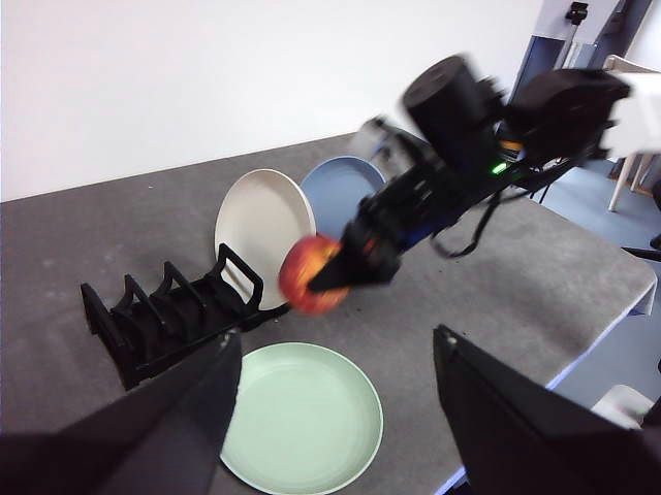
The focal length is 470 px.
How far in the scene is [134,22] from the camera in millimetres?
791

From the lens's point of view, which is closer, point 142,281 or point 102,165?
point 142,281

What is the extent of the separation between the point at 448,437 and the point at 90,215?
2.224ft

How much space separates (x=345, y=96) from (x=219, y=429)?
1.177 m

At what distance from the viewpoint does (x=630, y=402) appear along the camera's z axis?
2.152 ft

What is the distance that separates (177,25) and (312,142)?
446 millimetres

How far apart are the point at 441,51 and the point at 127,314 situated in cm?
112.3

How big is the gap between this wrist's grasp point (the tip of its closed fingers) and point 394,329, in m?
0.586

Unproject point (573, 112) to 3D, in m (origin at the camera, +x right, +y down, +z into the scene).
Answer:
(0.183, -0.105, 0.366)

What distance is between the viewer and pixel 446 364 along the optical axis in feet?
0.389

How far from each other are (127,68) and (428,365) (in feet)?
2.322

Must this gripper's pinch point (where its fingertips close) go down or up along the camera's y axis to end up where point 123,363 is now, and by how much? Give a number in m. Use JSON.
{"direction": "down", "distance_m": 0.105}

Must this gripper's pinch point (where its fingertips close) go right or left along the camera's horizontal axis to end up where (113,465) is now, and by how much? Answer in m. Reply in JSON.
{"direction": "left", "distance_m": 0.033}

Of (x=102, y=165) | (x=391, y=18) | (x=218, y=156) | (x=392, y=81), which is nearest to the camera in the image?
(x=102, y=165)

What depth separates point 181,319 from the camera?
2.058 feet

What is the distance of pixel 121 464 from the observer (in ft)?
0.238

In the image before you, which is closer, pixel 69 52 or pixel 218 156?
pixel 69 52

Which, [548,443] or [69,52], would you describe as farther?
[69,52]

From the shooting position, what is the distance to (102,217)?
81.6 cm

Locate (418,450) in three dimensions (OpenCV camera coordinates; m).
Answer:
(0.095, 0.238, 0.553)

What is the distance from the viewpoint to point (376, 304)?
741 mm

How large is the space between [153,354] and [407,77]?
3.412 feet

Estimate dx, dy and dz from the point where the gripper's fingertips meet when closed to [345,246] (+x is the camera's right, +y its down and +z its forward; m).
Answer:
(0.007, -0.028, 0.301)

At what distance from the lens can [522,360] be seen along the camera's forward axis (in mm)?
692

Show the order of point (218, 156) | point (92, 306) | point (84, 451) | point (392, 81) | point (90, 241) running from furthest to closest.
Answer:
point (392, 81), point (218, 156), point (90, 241), point (92, 306), point (84, 451)

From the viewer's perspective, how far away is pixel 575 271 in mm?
893

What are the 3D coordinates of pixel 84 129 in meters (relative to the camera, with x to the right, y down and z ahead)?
(-0.448, -0.210, 0.833)
